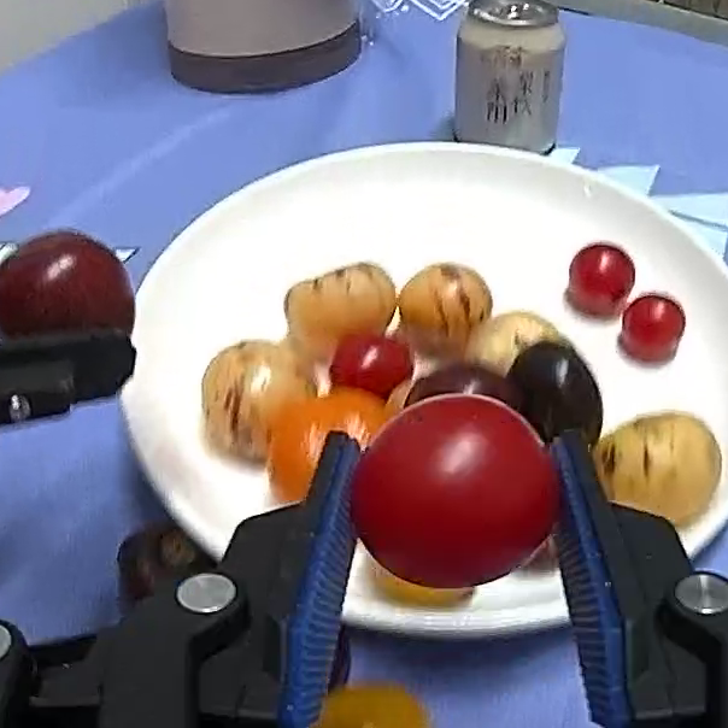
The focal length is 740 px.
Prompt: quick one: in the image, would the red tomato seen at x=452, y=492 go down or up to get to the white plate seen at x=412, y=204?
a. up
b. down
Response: a

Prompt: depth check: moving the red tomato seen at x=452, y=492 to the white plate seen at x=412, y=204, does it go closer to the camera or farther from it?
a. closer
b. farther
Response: b

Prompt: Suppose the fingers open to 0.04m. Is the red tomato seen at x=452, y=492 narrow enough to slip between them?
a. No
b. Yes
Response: b

